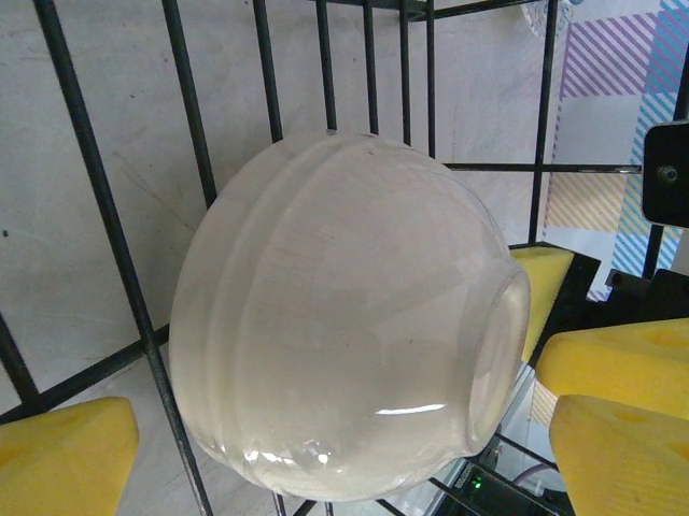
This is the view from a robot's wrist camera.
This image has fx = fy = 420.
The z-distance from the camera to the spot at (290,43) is 150 mm.
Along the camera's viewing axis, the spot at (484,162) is 329 mm out.
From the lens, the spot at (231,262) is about 93 mm away.
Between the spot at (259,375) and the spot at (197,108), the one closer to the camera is the spot at (259,375).
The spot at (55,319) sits 106 mm from the camera.
